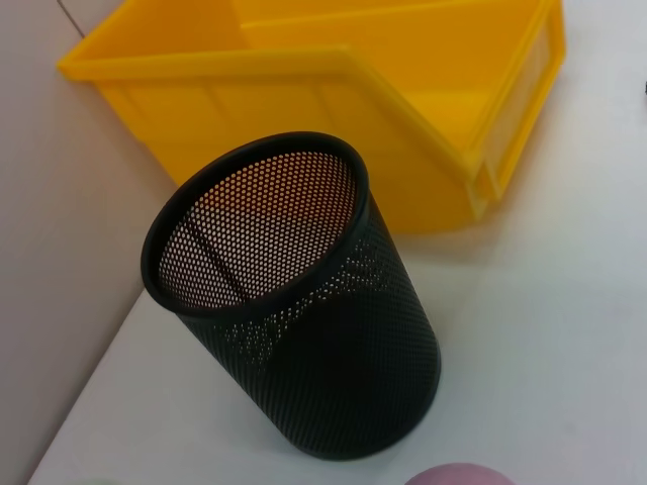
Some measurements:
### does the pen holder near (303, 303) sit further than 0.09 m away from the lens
yep

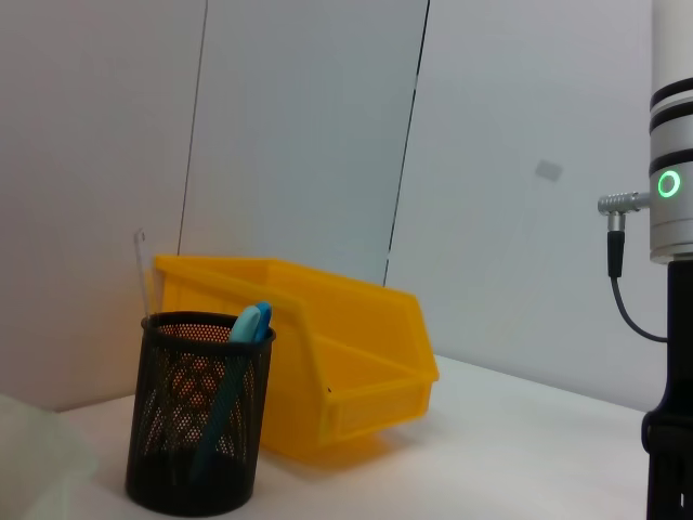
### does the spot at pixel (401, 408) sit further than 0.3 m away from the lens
yep

